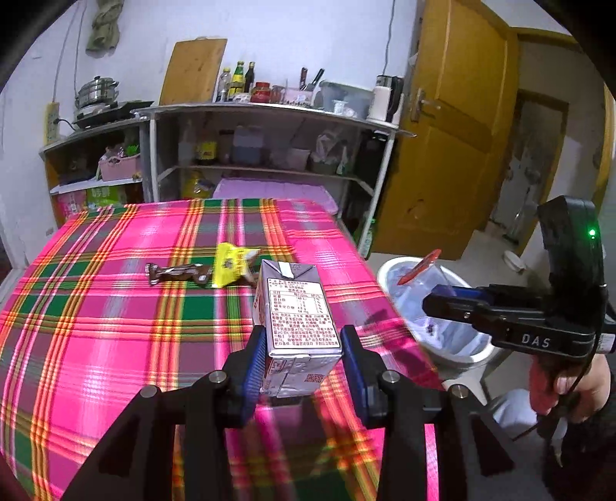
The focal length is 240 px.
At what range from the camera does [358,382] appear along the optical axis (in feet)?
0.256

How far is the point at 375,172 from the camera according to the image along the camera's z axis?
1.146 metres

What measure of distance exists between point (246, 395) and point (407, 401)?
5.4 cm

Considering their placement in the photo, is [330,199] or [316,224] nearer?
[316,224]

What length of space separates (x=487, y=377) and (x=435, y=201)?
3.288 feet

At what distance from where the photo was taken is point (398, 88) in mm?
678

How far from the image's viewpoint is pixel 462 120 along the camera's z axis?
0.894 m

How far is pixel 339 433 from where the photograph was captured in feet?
0.493

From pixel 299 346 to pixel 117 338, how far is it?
20.1 centimetres

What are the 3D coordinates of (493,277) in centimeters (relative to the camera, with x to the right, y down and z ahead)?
(152.0, 6.3, 146.3)

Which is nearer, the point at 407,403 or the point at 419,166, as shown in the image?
the point at 407,403

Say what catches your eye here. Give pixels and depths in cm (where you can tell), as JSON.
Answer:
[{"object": "brown wrapper", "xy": [173, 271], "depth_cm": 24.4}, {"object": "table", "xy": [96, 308]}, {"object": "pot", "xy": [96, 90]}, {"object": "yellow wooden door", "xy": [454, 135], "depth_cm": 95.2}, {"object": "white bin", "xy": [385, 269], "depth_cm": 38.3}, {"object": "yellow wrapper", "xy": [230, 264], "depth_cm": 25.7}]

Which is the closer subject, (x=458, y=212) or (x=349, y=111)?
(x=349, y=111)

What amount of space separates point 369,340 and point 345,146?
1189 mm

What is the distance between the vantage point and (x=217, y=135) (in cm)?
101.8

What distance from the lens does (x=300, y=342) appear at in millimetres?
106

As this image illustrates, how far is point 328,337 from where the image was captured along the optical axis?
4.43 inches

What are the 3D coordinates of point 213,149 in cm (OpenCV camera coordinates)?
(-46.9, -61.6, 103.8)
